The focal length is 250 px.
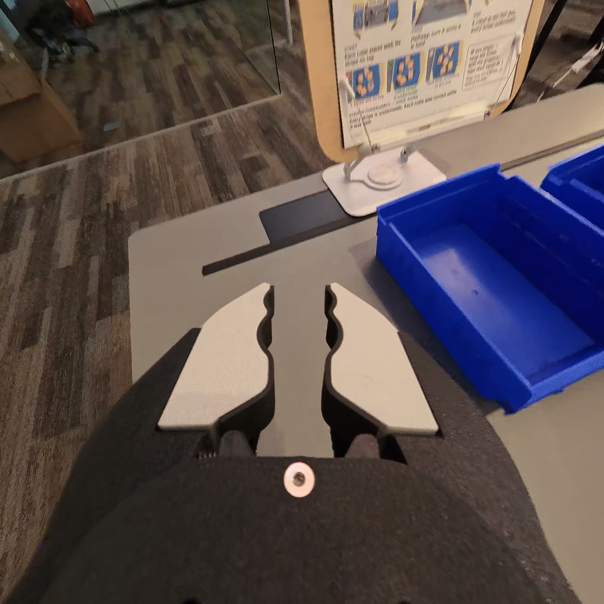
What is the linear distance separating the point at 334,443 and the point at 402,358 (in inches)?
10.87

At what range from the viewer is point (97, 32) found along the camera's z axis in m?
4.157

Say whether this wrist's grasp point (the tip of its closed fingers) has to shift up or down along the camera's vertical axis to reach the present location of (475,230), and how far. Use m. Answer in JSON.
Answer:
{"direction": "up", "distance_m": 0.119}

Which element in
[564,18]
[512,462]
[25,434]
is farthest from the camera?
[564,18]

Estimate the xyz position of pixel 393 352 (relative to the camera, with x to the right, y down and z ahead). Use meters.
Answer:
(0.031, 0.017, 0.086)

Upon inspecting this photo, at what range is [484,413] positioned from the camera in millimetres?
314

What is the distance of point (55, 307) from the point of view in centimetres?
138.2

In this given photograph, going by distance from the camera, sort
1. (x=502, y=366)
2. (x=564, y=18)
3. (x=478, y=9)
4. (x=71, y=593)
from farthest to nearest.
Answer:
(x=564, y=18) → (x=478, y=9) → (x=502, y=366) → (x=71, y=593)

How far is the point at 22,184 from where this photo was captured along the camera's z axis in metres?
2.061

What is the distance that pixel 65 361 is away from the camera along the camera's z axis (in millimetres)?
1213

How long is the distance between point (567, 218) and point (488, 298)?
0.133m

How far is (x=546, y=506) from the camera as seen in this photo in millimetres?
267

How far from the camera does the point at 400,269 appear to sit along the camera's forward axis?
0.380m

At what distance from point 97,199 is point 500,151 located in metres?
2.348

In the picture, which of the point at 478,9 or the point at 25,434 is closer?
the point at 478,9

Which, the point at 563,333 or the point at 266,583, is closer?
the point at 266,583

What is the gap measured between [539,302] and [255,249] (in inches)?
18.26

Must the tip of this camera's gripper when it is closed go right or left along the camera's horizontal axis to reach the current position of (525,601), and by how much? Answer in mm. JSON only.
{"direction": "right", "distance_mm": 33}

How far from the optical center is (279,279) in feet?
1.451

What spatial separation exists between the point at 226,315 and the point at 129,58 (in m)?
5.126

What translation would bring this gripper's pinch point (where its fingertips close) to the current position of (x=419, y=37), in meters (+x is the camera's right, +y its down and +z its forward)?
(0.149, -0.326, 0.176)

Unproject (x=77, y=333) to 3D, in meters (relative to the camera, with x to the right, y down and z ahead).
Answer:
(-1.136, 0.160, 1.284)

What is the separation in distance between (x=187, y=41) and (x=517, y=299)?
5099 millimetres

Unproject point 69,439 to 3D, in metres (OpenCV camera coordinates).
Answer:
(-0.950, 0.560, 1.037)

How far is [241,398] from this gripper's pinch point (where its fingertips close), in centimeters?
8.4

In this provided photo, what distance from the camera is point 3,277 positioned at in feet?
5.058

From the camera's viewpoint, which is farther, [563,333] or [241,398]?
[563,333]
